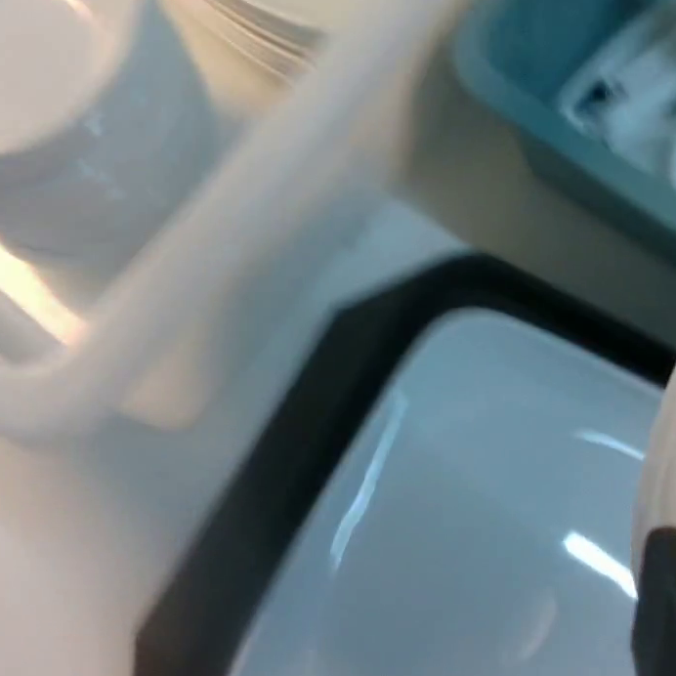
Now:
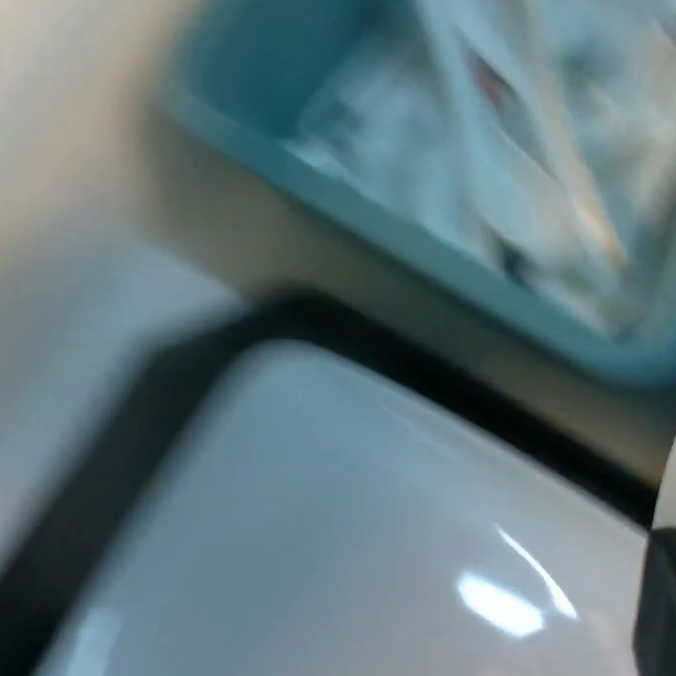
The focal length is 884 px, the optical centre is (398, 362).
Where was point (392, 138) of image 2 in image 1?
[645, 116]
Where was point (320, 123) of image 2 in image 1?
[580, 95]
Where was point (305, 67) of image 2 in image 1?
[568, 41]
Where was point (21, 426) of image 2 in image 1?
[277, 355]
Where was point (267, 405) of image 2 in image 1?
[503, 360]
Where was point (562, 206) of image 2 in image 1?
out of view
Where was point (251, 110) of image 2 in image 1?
[521, 81]
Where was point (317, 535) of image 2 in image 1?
[546, 485]
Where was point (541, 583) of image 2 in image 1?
out of view
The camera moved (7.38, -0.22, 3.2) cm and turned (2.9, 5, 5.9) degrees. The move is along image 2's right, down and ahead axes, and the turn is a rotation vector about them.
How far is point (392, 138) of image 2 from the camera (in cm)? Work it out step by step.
Match in image 1: (645, 116)
Lens distortion: small
With the camera's turn undone = (645, 116) rotated by (-2.9, -5, -5.9) degrees = (538, 148)
Disparity in x = 538 - 392 = 146 px
Pixels from centre = 538 - 398 = 140 px
Depth = (focal length * move right - pixels from centre * move ahead) / disparity = (884 * 7.38 - 140 * 3.2) / 146 = (6523.92 - 448) / 146 = 6075.92 / 146 = 41.6 cm
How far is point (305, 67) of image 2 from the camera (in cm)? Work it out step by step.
Match in image 1: (568, 41)
Lens distortion: small
With the camera's turn undone = (568, 41) rotated by (-2.9, -5, -5.9) degrees = (457, 83)
Disparity in x = 457 - 305 = 152 px
Pixels from centre = 457 - 398 = 59 px
Depth = (focal length * move right - pixels from centre * move ahead) / disparity = (884 * 7.38 - 59 * 3.2) / 152 = (6523.92 - 188.8) / 152 = 6335.12 / 152 = 41.7 cm
